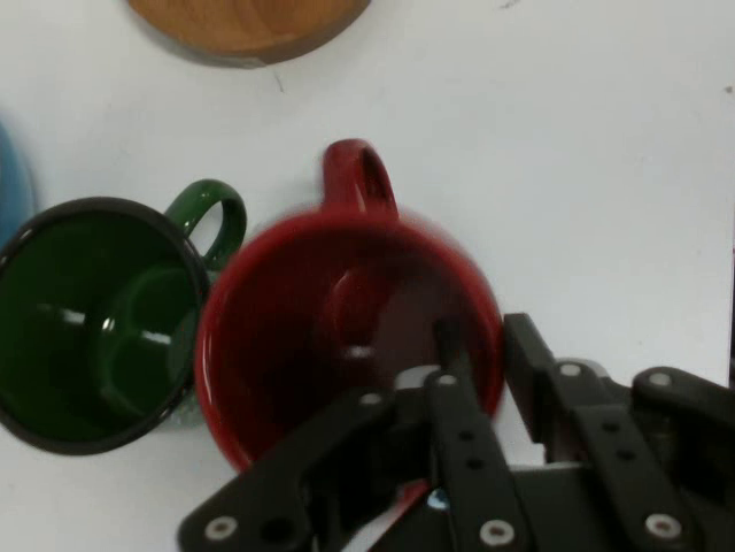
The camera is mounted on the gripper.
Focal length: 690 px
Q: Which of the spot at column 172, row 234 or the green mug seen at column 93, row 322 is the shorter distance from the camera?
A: spot at column 172, row 234
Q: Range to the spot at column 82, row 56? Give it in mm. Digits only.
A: 352
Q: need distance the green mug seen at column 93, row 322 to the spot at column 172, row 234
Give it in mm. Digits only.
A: 82
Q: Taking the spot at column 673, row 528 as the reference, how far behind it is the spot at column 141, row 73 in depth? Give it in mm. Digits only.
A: 255
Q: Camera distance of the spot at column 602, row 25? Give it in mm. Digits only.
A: 319
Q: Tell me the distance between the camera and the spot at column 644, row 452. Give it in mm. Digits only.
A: 109
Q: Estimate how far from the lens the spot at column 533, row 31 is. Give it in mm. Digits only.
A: 322
